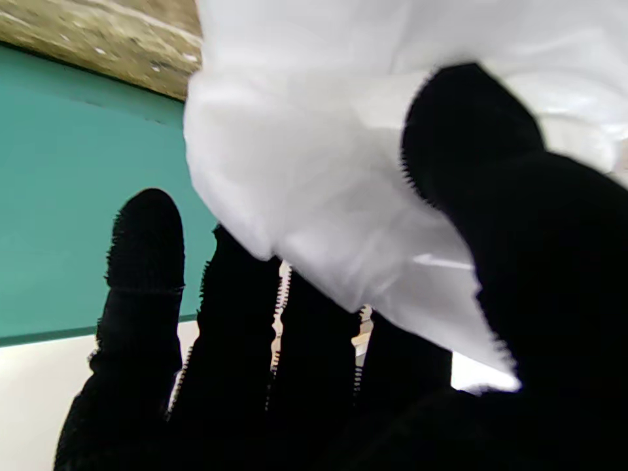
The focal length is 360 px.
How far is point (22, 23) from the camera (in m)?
0.134
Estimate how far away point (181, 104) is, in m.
0.230
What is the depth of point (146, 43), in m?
0.136
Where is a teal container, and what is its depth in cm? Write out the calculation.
Pixel: (29, 141)
Edge pixels: (52, 61), (52, 337)
Size in pixels = 337 - 61 = 276 px
Real size ≈ 14.6 cm
Depth = focal length · real size / size in pixels = 360 · 14.6 / 276 = 19.0 cm
